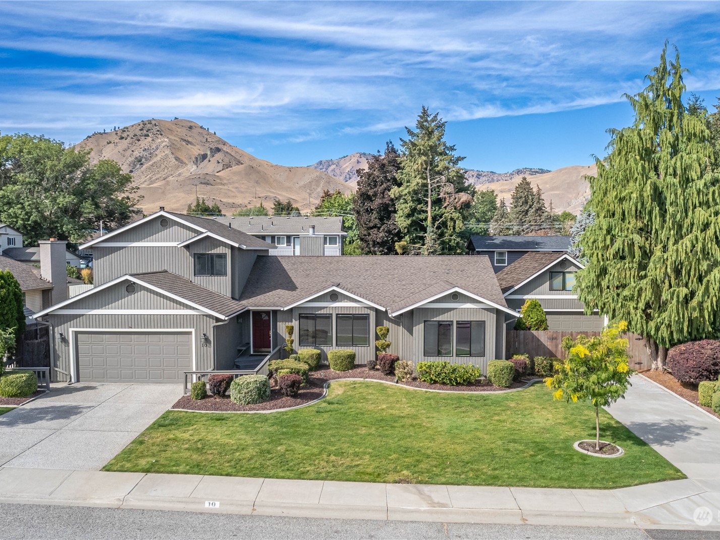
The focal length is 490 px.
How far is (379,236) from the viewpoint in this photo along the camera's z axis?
4424 centimetres

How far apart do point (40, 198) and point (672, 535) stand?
185 ft

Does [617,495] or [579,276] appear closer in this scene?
[617,495]

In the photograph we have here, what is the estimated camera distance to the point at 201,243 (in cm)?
2231

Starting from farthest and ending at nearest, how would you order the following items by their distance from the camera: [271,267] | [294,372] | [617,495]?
[271,267] → [294,372] → [617,495]

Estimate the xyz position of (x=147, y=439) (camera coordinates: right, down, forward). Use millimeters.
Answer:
(-5813, 4619, 13033)

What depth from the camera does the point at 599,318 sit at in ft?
86.4

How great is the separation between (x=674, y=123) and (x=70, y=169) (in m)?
53.7

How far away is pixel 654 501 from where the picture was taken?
10.3 metres

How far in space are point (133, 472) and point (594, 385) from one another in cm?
1128

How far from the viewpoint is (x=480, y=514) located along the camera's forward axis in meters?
9.64

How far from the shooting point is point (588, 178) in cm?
2083

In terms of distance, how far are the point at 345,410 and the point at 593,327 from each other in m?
16.6

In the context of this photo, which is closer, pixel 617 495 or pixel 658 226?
pixel 617 495

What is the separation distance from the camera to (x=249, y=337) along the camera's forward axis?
22995mm

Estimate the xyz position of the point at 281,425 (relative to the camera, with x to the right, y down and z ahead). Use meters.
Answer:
(-2.33, 4.56, 14.20)

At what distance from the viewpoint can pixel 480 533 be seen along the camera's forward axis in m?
9.14

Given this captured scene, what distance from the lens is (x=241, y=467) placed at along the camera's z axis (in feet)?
37.4

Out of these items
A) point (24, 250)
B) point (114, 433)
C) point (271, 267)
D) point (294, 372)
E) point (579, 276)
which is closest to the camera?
point (114, 433)

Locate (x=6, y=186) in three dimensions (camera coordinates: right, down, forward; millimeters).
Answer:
(-36050, -8509, 48102)

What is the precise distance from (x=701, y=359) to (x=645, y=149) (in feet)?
26.1

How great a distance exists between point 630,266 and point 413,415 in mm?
10891

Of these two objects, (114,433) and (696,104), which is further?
(696,104)
